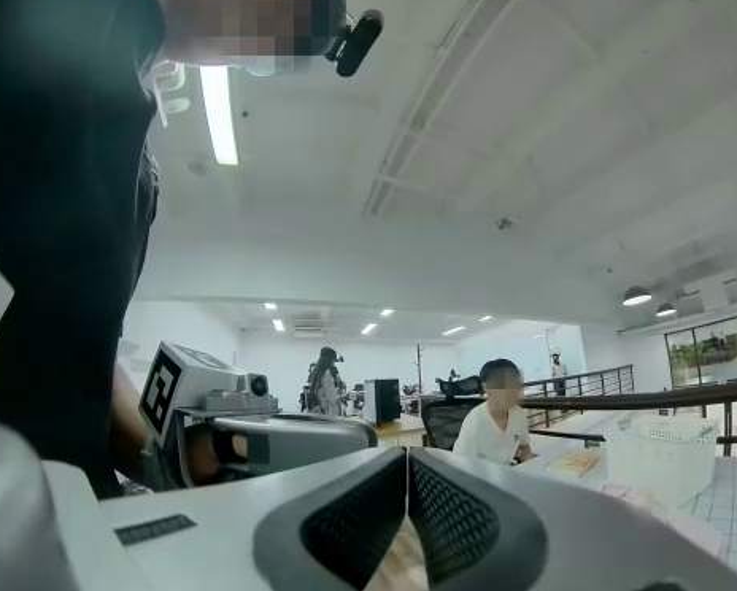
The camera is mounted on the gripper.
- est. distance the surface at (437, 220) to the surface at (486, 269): 1.1 m
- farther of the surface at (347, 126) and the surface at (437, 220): the surface at (437, 220)
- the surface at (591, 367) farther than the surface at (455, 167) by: 1.3 m
